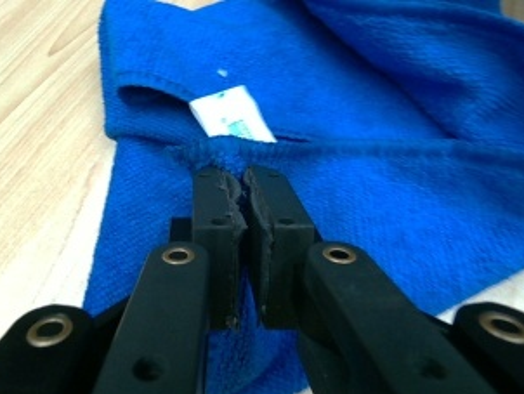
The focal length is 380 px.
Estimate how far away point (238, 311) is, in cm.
8.9
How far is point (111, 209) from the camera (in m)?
0.124
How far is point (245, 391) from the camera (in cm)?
9.8
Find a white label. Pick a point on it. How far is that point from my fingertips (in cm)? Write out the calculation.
Where the fingertips would meet: pixel (243, 215), depth ≈ 11.2 cm
White label: pixel (231, 111), depth ≈ 12.3 cm
Forward = object depth - fingertip depth = 12.3 - 11.2 = 1.1 cm
Right of the fingertips ≈ -0.3 cm
Down from the fingertips ≈ -3.3 cm
Straight-line distance = √(forward² + right² + down²) = √(1.1² + (-0.3)² + (-3.3)²) = 3.5 cm
